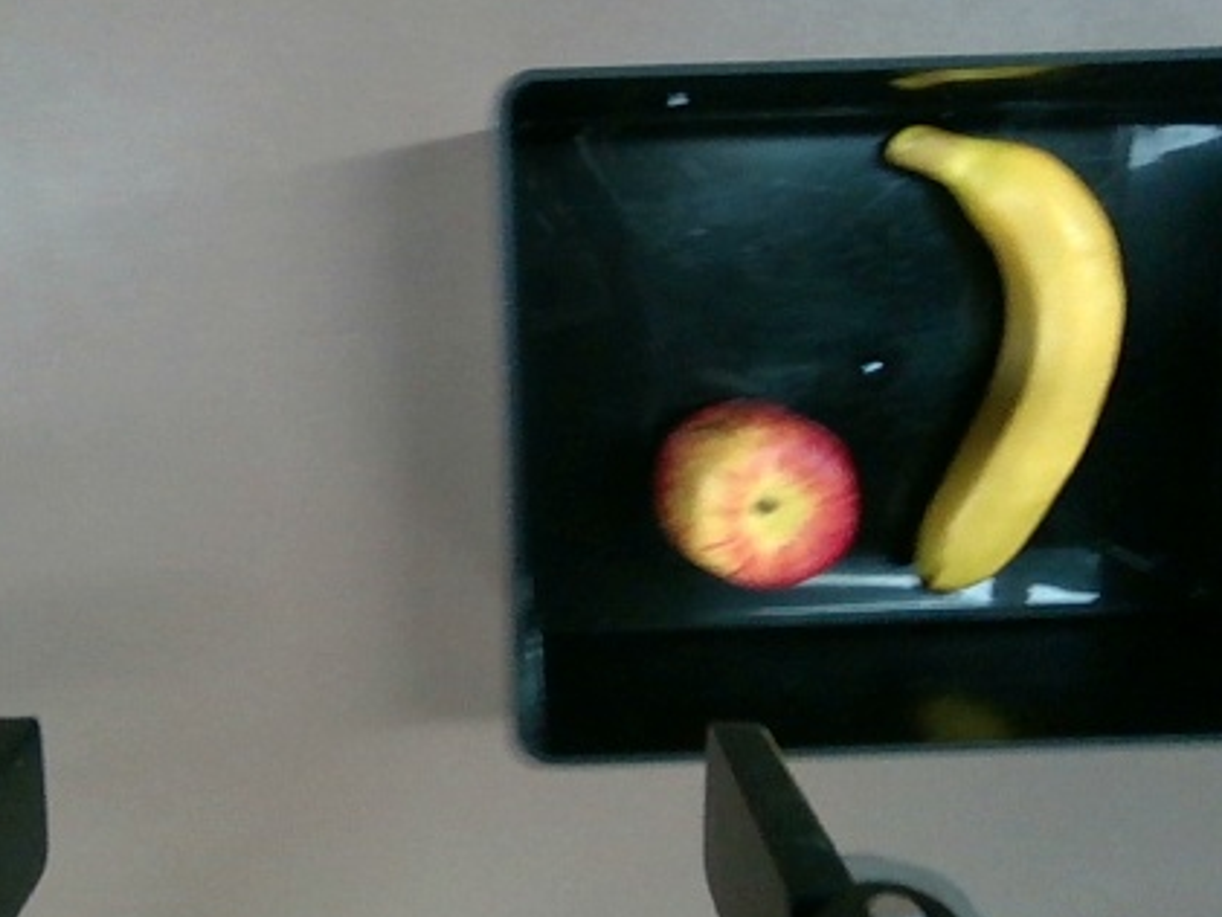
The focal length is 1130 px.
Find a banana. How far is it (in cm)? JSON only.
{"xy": [1037, 216], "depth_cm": 43.3}
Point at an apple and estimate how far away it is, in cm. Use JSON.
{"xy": [756, 483], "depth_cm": 41.9}
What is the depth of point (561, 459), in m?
0.49
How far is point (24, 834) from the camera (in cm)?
14.5
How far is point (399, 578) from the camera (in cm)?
49.5
